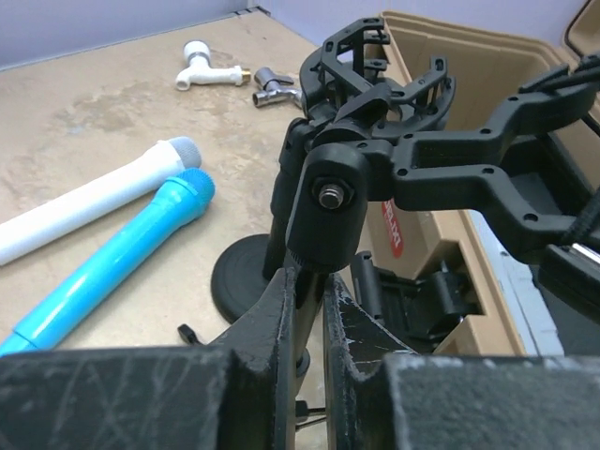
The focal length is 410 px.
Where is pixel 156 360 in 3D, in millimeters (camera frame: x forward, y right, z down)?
(36, -13, 12)

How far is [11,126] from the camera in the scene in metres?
0.480

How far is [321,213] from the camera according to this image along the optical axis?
0.126 m

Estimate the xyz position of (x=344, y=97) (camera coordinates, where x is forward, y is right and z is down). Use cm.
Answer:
(26.3, 2.9, -8.2)

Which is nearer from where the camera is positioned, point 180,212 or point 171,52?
point 180,212

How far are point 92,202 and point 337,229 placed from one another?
0.339 meters

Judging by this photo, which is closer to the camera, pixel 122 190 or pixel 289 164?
pixel 289 164

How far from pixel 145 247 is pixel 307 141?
199 mm

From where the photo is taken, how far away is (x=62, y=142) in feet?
1.562

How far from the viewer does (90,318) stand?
1.142 feet

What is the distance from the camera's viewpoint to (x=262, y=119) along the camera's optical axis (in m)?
0.573

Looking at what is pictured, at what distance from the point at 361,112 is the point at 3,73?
533 mm

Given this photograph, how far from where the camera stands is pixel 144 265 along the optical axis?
39.1cm

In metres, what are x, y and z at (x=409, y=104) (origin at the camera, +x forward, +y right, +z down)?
(0.244, 0.066, -0.073)

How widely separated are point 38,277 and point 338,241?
343 mm

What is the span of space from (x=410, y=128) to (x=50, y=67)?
0.543 meters

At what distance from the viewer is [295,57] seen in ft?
2.313

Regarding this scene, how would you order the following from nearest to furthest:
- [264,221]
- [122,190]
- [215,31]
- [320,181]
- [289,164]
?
[320,181]
[289,164]
[122,190]
[264,221]
[215,31]

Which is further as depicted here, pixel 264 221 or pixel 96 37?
pixel 96 37

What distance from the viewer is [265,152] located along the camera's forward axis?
20.78 inches

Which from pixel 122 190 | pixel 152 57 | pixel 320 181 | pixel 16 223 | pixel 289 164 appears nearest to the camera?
pixel 320 181

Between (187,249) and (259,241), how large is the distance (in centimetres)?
7.1

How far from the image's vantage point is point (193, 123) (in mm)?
540
